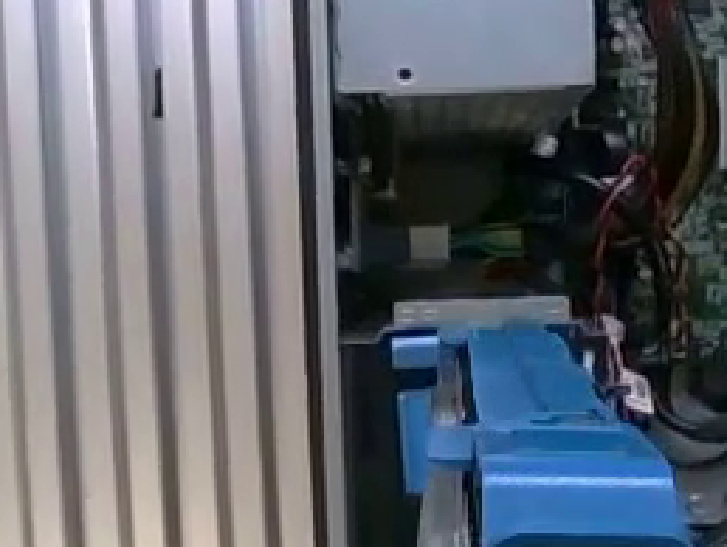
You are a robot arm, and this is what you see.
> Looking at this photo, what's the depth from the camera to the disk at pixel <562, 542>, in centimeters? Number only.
10.6
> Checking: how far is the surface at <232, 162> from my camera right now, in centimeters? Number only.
43.3
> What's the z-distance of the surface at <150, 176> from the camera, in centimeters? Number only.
43.5
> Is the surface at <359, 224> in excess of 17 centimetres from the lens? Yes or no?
yes
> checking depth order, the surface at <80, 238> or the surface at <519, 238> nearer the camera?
surface at <519, 238>
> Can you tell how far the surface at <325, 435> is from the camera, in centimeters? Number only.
26.4
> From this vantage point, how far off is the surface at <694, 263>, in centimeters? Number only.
40.8
